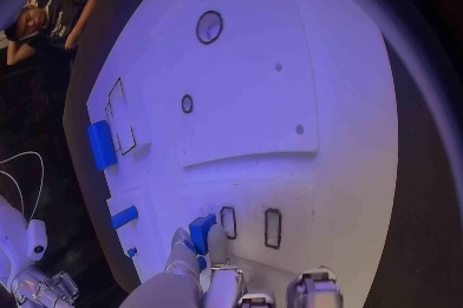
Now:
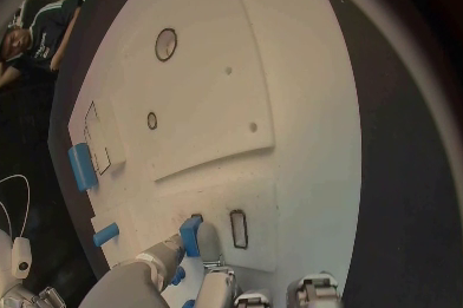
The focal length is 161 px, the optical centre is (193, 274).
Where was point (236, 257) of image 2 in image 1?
[265, 256]
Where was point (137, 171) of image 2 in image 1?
[164, 155]
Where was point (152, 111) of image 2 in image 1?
[189, 94]
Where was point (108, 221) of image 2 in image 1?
[126, 203]
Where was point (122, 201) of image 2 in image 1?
[143, 184]
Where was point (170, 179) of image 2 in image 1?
[202, 168]
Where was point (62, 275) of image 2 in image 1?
[70, 254]
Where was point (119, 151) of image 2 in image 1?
[145, 132]
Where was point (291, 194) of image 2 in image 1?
[327, 201]
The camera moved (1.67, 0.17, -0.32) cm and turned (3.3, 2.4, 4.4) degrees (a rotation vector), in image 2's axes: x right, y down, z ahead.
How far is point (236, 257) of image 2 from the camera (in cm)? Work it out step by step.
In image 1: (265, 256)
Lens distortion: too large to triangulate
Estimated depth: about 12.2 cm
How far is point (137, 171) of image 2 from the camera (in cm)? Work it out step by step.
In image 1: (164, 155)
Lens distortion: too large to triangulate
Estimated depth: about 15.3 cm
